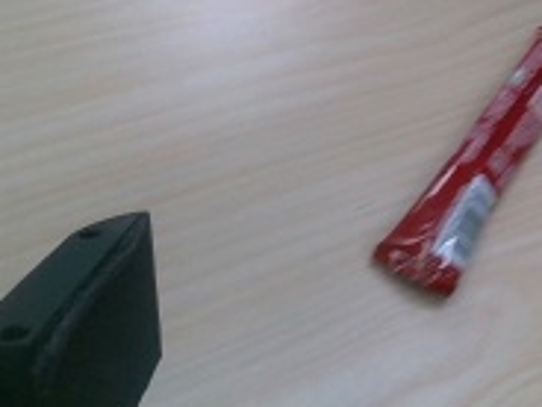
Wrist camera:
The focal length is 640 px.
depth at the sachet at column 487, row 157 = 216 mm
farther of the point at column 178, row 54 and the point at column 269, row 373 = The point at column 178, row 54
how much farther the point at column 266, row 340 is than the point at column 122, row 231 = 91 mm
